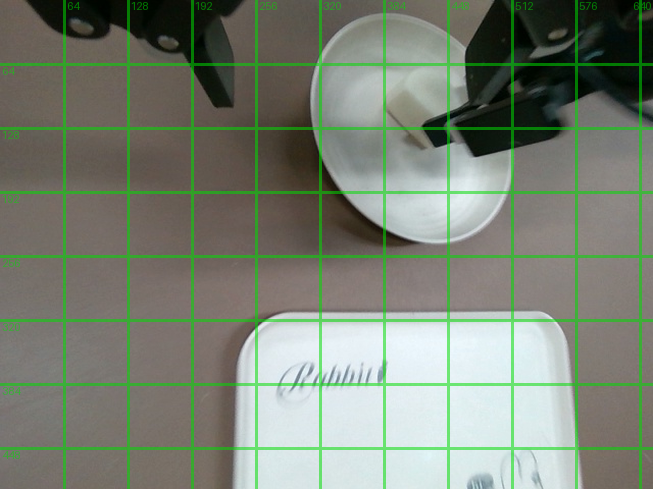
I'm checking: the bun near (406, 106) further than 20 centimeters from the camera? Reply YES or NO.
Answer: YES
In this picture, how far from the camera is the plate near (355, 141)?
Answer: 31 centimeters
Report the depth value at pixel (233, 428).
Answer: 25 centimeters
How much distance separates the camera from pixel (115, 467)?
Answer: 22 centimeters
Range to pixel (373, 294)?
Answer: 30 centimeters
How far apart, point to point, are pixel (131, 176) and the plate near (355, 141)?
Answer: 16 centimeters
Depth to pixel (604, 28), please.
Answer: 22 centimeters
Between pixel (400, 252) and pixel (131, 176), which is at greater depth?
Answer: Pixel (400, 252)
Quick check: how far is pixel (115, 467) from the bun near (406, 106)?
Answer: 32 centimeters
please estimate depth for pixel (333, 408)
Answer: 27 centimeters
